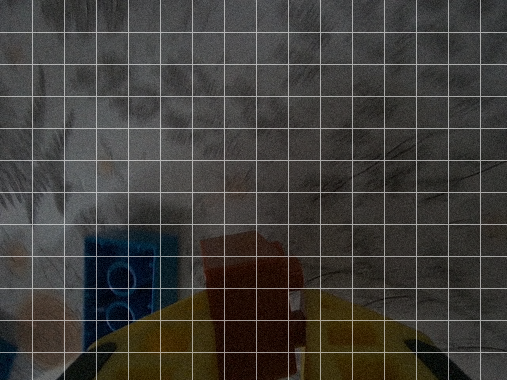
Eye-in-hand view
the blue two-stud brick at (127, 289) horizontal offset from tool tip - 52 millimetres to the left
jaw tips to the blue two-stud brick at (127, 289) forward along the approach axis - 24 millimetres
